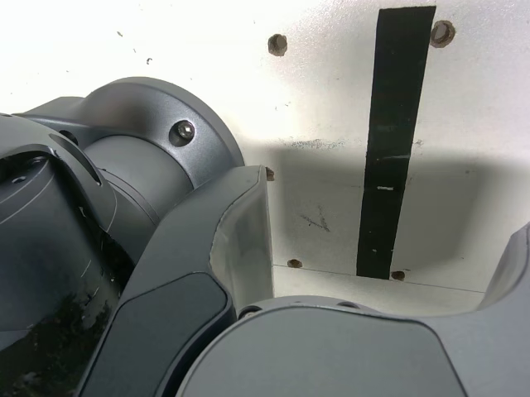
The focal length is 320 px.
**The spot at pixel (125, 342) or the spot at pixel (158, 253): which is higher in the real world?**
spot at pixel (125, 342)

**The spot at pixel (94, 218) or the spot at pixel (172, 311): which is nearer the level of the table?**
spot at pixel (94, 218)

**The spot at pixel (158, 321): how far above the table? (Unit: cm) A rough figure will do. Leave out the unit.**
12

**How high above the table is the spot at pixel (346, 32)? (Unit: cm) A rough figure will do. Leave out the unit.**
0

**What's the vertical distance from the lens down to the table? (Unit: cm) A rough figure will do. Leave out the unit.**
15

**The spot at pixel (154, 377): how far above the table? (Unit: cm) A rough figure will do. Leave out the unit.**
13

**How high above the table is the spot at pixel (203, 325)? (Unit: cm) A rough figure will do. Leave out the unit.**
12

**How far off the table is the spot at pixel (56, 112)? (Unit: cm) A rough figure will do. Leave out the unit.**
2

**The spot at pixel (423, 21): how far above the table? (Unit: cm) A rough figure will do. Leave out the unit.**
0

